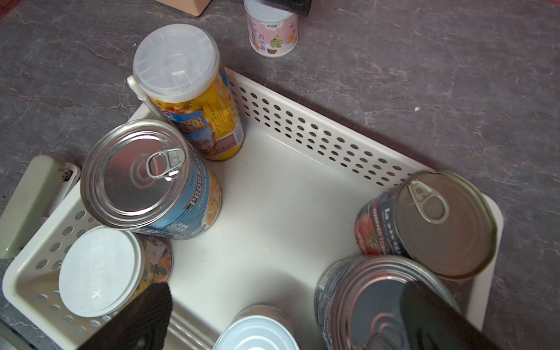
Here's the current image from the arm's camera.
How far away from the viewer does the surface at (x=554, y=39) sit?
36.2 cm
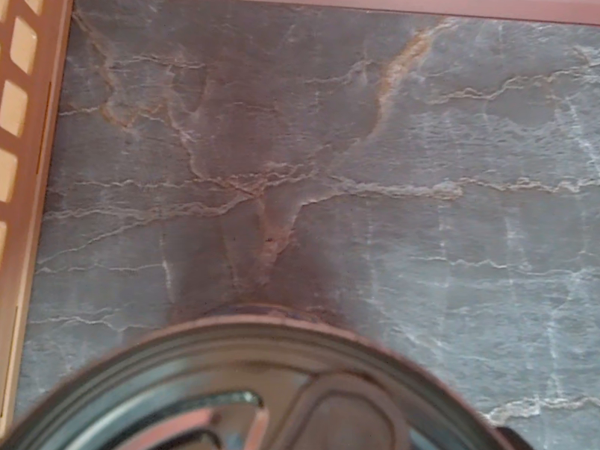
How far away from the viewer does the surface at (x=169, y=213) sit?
18.0 cm
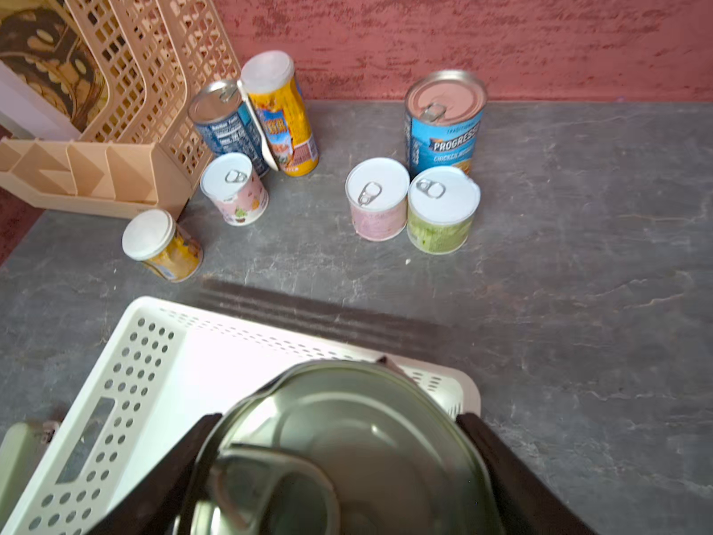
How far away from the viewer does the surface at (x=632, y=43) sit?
41.2 cm
